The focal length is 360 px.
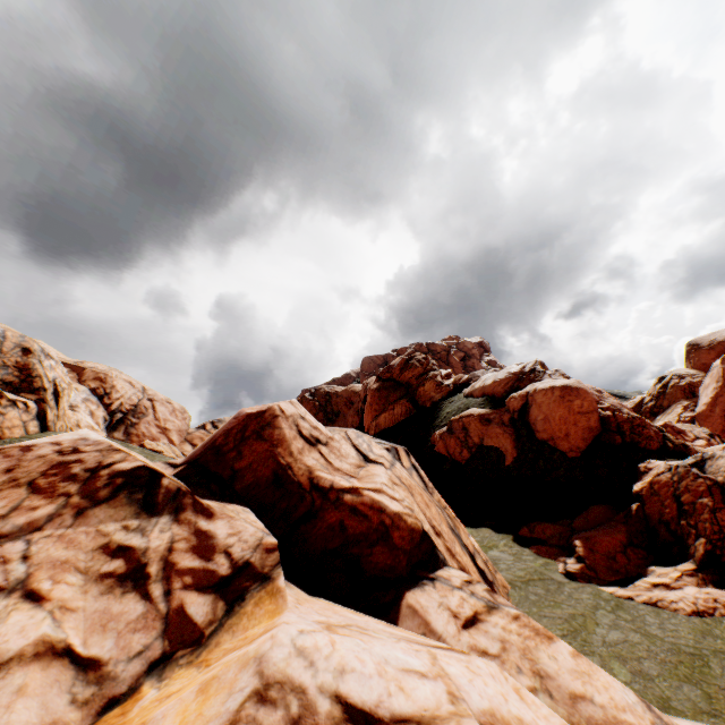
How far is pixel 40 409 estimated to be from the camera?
41469 mm

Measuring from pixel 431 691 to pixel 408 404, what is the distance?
4201 centimetres

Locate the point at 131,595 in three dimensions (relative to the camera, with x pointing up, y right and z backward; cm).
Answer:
(-367, -363, -571)

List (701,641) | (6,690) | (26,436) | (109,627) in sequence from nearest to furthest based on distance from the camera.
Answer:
(6,690)
(109,627)
(701,641)
(26,436)

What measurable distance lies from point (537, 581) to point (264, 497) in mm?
13859

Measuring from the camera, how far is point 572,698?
668 cm

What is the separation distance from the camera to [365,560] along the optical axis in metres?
9.12

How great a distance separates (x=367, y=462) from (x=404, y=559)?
3.77 meters

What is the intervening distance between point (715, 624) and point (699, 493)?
604cm

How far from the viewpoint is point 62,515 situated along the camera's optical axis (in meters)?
6.42

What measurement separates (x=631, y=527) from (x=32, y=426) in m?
55.1

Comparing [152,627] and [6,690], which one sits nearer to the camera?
[6,690]

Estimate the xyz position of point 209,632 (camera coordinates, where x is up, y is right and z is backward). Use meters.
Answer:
(-4.10, -2.33, -5.50)

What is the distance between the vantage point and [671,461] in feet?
64.5

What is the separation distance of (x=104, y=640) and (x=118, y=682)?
2.03ft

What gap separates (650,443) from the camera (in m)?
22.7

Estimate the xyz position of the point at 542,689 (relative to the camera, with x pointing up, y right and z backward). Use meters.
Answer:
(-6.07, 3.33, -6.73)

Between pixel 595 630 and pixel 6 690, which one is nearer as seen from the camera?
pixel 6 690

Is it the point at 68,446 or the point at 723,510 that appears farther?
the point at 723,510

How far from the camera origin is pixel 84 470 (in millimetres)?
7375

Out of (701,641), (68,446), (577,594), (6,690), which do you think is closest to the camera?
(6,690)

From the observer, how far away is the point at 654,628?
1261 cm

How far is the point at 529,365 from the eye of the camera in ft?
108
